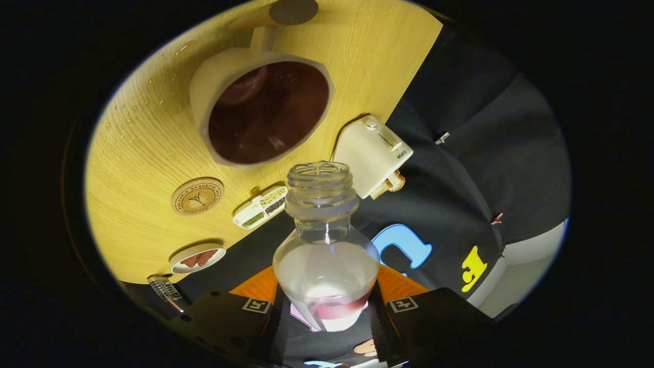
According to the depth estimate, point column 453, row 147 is 893 mm from the camera.
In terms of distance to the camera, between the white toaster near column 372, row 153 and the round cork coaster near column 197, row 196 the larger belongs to the white toaster.
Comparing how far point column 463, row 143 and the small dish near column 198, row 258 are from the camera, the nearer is the small dish near column 198, row 258.
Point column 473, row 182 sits 836 mm from the camera.
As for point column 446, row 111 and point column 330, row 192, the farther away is point column 446, row 111.
